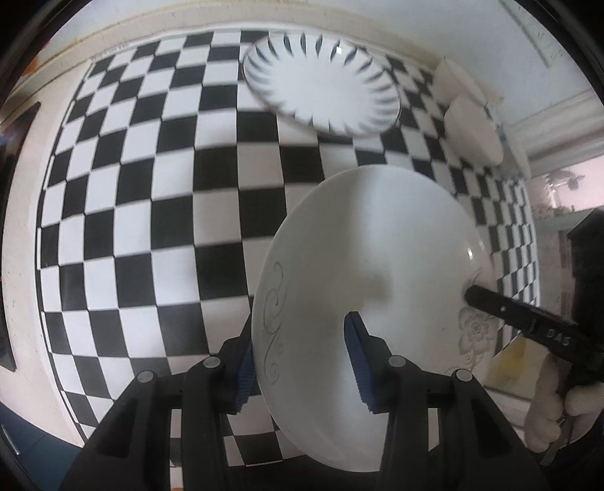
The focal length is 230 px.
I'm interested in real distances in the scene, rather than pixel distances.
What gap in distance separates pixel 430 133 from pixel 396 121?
82 mm

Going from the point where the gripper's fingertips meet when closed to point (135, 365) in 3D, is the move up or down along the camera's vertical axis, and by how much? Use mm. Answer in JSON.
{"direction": "down", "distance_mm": 75}

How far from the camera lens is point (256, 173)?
21.6 centimetres

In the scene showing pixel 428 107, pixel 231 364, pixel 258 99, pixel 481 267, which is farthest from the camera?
pixel 428 107

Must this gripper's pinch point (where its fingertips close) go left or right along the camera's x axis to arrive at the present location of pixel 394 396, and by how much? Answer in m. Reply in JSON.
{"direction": "right", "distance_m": 0.030}

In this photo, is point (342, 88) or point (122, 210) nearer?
point (122, 210)

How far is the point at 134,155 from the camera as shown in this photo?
182 mm

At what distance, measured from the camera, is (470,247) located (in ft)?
0.563

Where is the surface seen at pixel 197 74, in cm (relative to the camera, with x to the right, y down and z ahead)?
(-13.7, -23.3, 20.4)

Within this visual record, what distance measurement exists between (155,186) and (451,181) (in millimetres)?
395

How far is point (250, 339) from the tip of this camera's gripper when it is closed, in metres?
0.045

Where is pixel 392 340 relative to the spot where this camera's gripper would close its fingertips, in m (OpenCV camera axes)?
(0.074, 0.036, 0.045)

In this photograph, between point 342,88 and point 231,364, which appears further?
point 342,88

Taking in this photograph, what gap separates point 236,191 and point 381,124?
20.6 cm

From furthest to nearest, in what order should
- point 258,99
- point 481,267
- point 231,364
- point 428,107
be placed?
point 428,107
point 258,99
point 481,267
point 231,364

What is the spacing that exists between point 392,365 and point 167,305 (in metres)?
0.195

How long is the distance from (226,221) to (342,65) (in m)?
0.291

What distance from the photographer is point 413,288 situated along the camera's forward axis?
0.588ft

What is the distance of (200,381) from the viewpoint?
0.065 metres

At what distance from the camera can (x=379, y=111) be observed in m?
0.261

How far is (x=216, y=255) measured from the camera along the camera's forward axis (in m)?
0.201

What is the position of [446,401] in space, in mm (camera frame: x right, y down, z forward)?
(50, 51, 58)

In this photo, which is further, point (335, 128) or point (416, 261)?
point (335, 128)

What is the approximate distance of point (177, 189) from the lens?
0.195m

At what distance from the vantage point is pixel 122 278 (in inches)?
6.84

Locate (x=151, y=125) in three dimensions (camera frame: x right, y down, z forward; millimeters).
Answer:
(-172, -147, 187)
